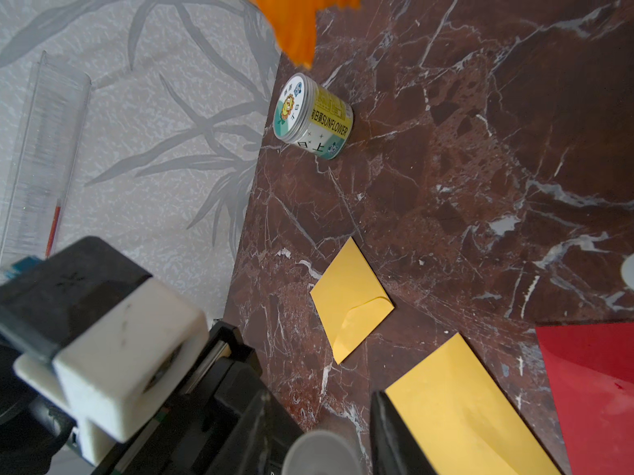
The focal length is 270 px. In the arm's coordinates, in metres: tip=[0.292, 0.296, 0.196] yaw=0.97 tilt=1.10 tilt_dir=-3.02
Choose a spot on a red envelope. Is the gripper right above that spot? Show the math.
Red envelope: at (631, 373)
Where the gripper would land: (517, 362)
Gap right in the image: about 0.058 m
Gap up in the image: about 0.000 m
Image right, in the arm's axes = (cos(yaw), sin(yaw)) = (cos(0.97), sin(0.97)) = (0.565, 0.825)
Image up, in the arm's axes = (-sin(yaw), cos(yaw)) = (-0.825, 0.565)
Move = gap right * image right + gap up * image up = 0.058 * (0.565, 0.825) + 0.000 * (-0.825, 0.565) = (0.033, 0.048) m
New position = tip + move = (0.292, 0.296) + (0.033, 0.048) = (0.325, 0.344) m
Length of the move = sqrt(0.033^2 + 0.048^2) = 0.058 m
Lined up (within 0.02 m)? 0.058 >= 0.02, so no
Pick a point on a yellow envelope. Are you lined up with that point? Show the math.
Yellow envelope: at (350, 298)
Where the gripper would land: (517, 362)
Gap right in the image: about -0.170 m
Gap up in the image: about 0.056 m
Image right, in the arm's axes = (cos(yaw), sin(yaw)) = (cos(0.97), sin(0.97)) = (0.565, 0.825)
Image up, in the arm's axes = (-sin(yaw), cos(yaw)) = (-0.825, 0.565)
Move = gap right * image right + gap up * image up = -0.170 * (0.565, 0.825) + 0.056 * (-0.825, 0.565) = (-0.142, -0.109) m
New position = tip + move = (0.292, 0.296) + (-0.142, -0.109) = (0.150, 0.187) m
Length of the move = sqrt((-0.142)^2 + (-0.109)^2) = 0.179 m
Lined up (within 0.02 m)? 0.179 >= 0.02, so no
